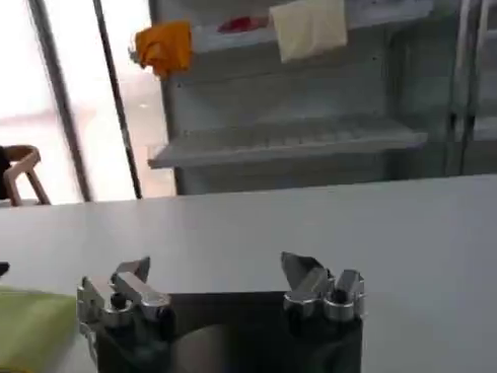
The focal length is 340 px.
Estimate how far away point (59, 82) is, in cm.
182.6
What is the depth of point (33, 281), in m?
0.423
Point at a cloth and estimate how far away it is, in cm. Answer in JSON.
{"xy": [308, 19], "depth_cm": 96.2}
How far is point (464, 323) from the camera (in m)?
0.263
